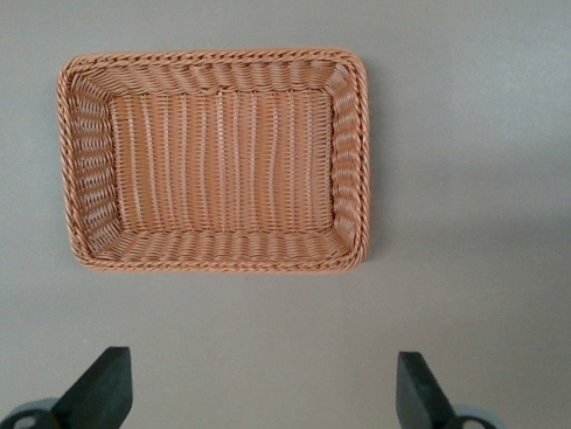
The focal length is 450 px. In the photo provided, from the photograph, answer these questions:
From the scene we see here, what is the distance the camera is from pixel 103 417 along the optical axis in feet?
0.431

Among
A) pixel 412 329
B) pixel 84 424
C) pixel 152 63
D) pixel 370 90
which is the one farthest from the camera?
pixel 412 329

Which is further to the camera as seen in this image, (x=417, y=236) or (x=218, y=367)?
(x=218, y=367)

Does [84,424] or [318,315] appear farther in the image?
[318,315]

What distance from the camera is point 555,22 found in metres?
0.509

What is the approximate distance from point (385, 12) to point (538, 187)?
277 mm

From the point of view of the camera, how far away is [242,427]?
606 millimetres

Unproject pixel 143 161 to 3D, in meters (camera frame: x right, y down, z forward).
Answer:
(-0.178, -0.066, 0.566)

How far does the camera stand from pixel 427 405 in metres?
0.117

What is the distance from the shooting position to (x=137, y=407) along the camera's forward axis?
0.614 m

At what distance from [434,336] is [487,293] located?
84mm

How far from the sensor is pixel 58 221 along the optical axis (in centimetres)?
58.7

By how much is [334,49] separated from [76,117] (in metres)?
0.302

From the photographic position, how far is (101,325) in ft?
1.975

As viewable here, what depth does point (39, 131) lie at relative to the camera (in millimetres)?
572

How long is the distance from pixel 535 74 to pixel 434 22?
13.2 cm

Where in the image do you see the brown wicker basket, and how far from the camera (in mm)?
(214,55), 488 mm

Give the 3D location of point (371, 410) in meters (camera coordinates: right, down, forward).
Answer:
(0.112, 0.255, 0.589)
